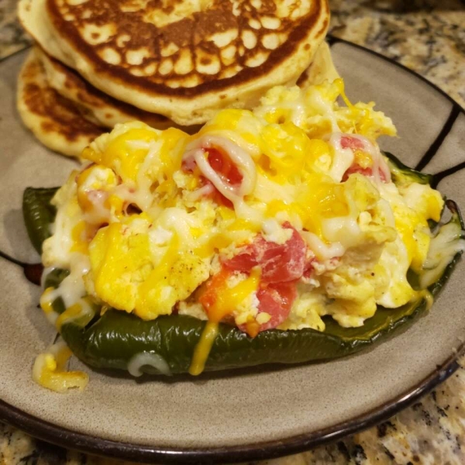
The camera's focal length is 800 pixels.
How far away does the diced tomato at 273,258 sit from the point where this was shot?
9.7 inches
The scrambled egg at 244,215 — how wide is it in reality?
2.8 inches
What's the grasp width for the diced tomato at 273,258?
0.7 inches
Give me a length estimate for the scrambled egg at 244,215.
4.9 inches
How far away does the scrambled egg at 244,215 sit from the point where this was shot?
9.8 inches
